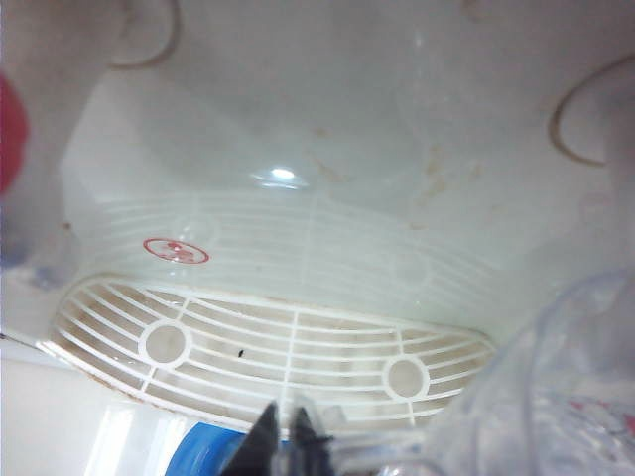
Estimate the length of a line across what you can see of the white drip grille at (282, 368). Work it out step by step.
Real size ≈ 19.6 cm
Edges: (54, 332), (453, 396)
Size in the image = sqrt((453 - 54)^2 + (396 - 332)^2) = 404 px
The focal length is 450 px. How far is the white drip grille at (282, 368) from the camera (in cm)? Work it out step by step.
Distance from the camera = focal length * real size / size in the image = 450 * 19.6 / 404 = 21.8 cm
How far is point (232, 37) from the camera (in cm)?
7.9
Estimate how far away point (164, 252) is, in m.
0.186
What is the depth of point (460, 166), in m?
0.105
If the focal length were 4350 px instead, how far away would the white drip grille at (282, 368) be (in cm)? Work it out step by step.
Distance from the camera = focal length * real size / size in the image = 4350 * 19.6 / 404 = 211.0 cm
